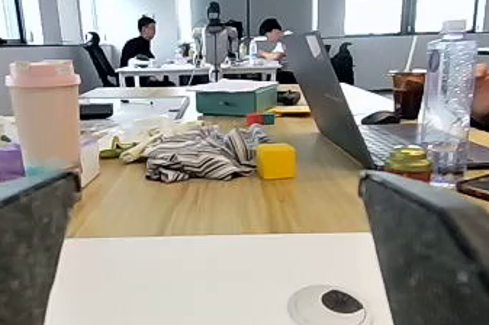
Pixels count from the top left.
Operator: Against the cup, is the laptop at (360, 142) positioned right or left in this shot?
Options: right | left
Robot: right
Operator: left or right: which way does the bottle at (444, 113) go to reach the cup?
Options: right | left
Robot: left
Operator: is the cup less than 5 cm across
Options: No | Yes
Robot: No
